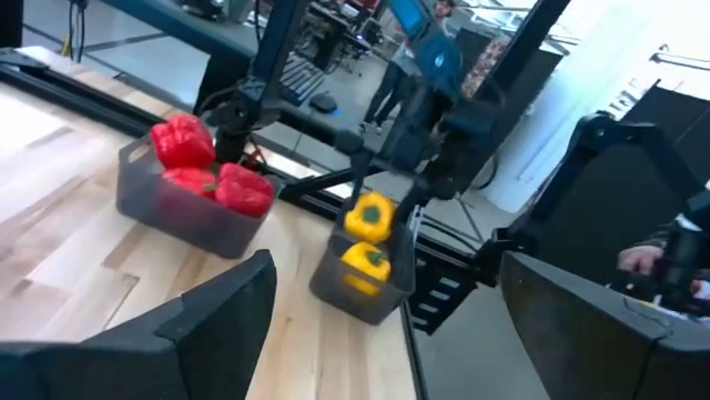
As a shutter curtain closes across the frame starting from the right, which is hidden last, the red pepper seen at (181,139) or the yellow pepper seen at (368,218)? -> the red pepper
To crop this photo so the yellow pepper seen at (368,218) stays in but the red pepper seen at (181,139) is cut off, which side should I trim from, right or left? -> left
